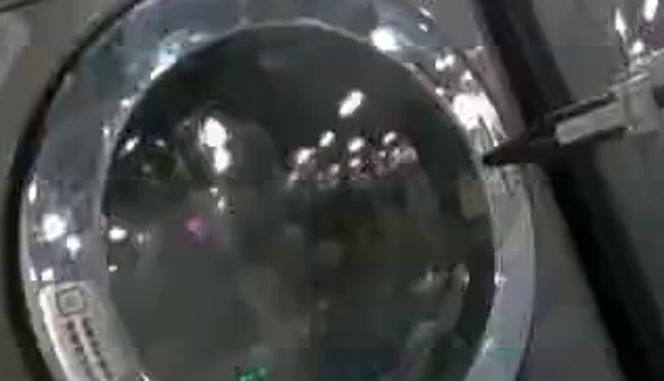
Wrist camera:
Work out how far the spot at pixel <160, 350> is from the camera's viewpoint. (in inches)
25.7 inches.
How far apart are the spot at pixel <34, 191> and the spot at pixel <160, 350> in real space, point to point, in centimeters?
Close to 19.5 centimeters.
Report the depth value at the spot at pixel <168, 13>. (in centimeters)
Maybe 68.4 centimeters.
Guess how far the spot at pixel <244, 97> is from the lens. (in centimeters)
Depth: 74.2 centimeters.
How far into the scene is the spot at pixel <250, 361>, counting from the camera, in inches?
Somewhere near 27.2 inches.
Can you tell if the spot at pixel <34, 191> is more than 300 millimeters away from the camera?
yep
